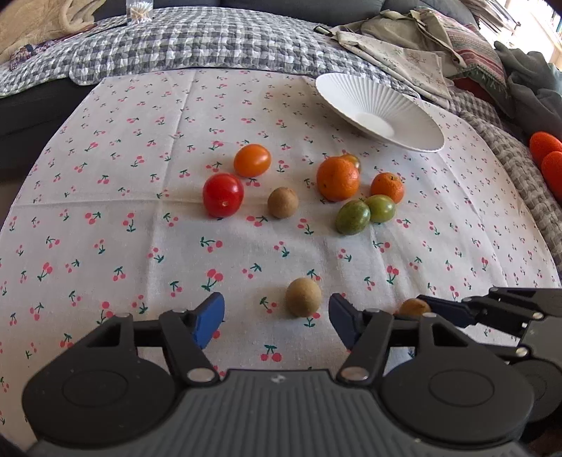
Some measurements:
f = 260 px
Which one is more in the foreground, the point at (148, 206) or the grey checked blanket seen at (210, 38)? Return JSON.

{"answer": "point at (148, 206)"}

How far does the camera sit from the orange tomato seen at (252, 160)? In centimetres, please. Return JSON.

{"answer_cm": 24.0}

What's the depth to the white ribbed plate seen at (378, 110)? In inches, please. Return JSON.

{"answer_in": 15.1}

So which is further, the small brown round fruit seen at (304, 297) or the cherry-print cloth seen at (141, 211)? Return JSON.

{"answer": "cherry-print cloth"}

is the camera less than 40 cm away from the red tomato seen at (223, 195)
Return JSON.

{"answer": true}

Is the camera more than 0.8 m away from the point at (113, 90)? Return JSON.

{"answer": false}

